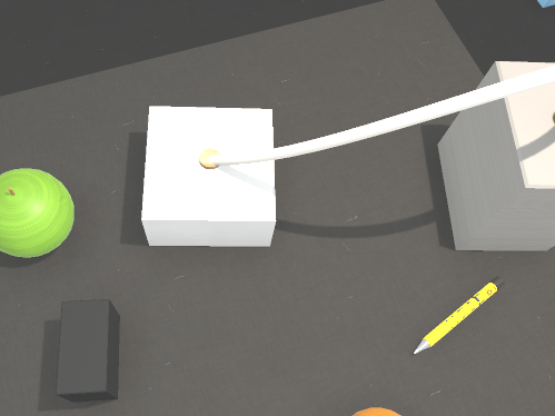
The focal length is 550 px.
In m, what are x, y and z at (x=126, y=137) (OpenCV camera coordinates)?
(-0.163, -0.076, 0.586)

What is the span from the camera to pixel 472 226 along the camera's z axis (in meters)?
0.532

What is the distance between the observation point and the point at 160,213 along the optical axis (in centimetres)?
48.1

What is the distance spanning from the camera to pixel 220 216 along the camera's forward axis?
485 millimetres

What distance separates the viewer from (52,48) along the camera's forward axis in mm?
1504

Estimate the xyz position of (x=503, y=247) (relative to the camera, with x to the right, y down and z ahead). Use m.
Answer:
(0.228, 0.041, 0.563)

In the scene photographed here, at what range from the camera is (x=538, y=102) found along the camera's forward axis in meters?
0.479

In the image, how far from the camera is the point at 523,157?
1.487 feet

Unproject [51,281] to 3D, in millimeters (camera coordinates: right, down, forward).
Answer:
(-215, 70, 510)

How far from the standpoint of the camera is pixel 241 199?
0.495m

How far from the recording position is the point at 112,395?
0.448 meters

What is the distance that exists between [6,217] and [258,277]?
9.20 inches

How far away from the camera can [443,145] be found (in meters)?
0.605
